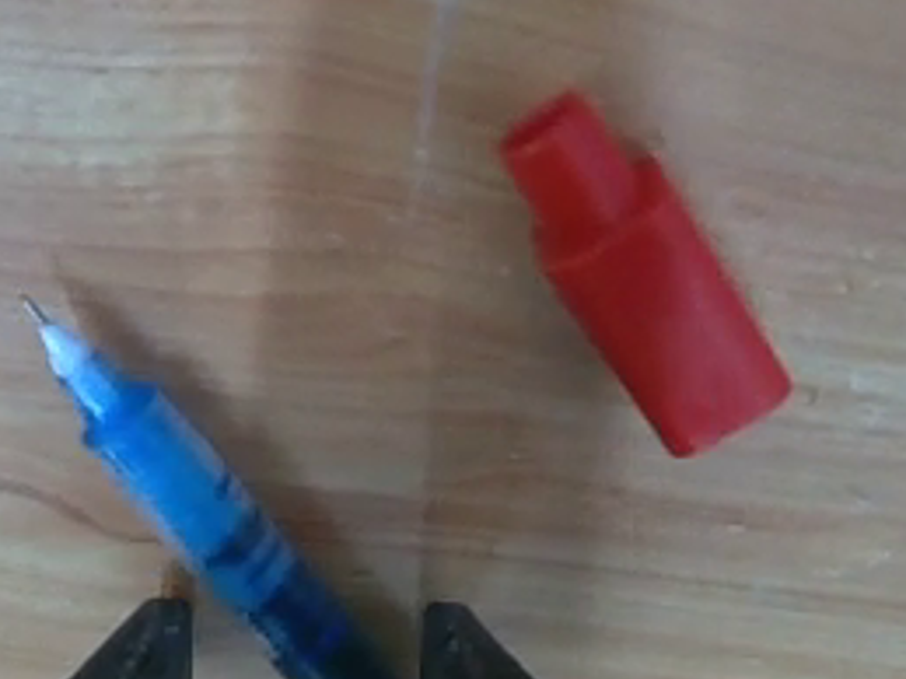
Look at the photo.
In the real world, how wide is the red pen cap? Maybe 1.3 cm.
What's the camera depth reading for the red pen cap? I'd say 11.7 cm.
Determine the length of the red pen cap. I make the red pen cap about 3.4 cm.
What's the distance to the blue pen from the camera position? It's 13.3 cm away.
